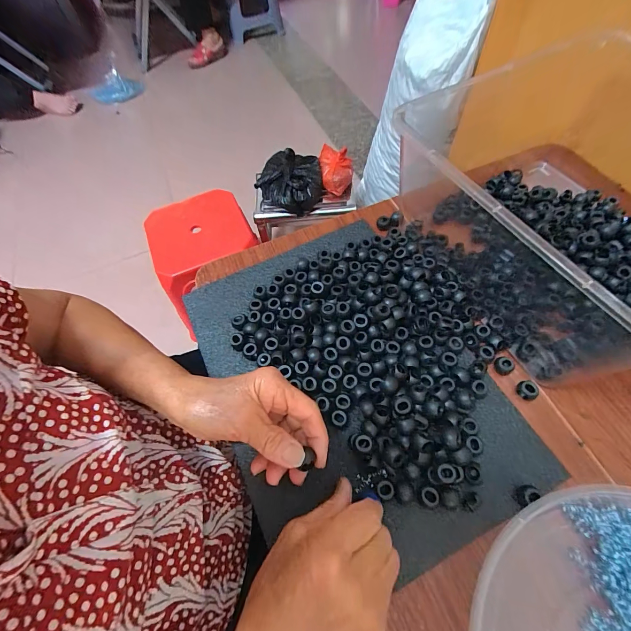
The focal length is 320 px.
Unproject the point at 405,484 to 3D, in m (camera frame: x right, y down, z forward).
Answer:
(0.074, 0.139, 0.262)

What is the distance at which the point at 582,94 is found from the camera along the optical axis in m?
0.41

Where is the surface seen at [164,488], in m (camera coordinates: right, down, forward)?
(-0.130, 0.149, 0.275)

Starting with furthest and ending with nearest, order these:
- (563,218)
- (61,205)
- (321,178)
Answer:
(61,205) > (321,178) > (563,218)

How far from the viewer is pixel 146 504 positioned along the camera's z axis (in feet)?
0.84

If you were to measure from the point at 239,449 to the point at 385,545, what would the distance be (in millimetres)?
142

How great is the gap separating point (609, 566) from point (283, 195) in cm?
86.5

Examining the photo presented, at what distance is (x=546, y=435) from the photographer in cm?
29.2

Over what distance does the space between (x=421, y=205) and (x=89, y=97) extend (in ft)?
6.82

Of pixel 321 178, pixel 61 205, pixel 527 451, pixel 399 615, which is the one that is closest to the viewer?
pixel 399 615

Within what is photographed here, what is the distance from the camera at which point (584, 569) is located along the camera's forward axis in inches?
9.53

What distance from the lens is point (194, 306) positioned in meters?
0.37

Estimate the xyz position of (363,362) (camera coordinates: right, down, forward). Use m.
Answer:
(0.047, 0.046, 0.313)

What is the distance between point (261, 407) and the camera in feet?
0.80

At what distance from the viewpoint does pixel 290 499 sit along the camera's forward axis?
0.28 m

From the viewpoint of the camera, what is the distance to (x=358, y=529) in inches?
8.27

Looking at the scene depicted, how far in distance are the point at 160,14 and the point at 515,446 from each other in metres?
2.56

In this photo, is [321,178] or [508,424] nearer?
[508,424]

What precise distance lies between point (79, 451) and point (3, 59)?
2.26 meters

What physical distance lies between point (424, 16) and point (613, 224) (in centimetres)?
63.4

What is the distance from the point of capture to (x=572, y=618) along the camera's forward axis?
0.766ft

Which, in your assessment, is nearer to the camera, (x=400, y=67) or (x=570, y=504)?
(x=570, y=504)

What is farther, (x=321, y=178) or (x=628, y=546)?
(x=321, y=178)
